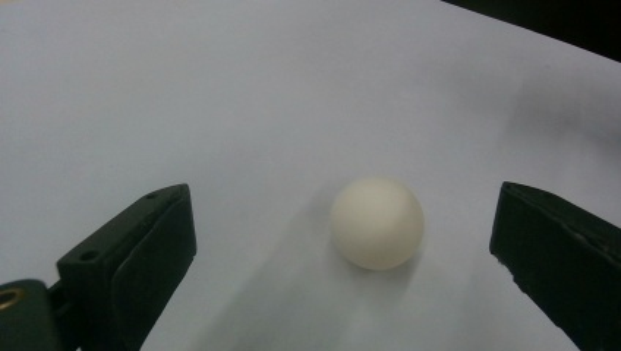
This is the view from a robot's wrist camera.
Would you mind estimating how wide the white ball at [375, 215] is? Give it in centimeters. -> 3.7
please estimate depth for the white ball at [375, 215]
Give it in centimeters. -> 12.6
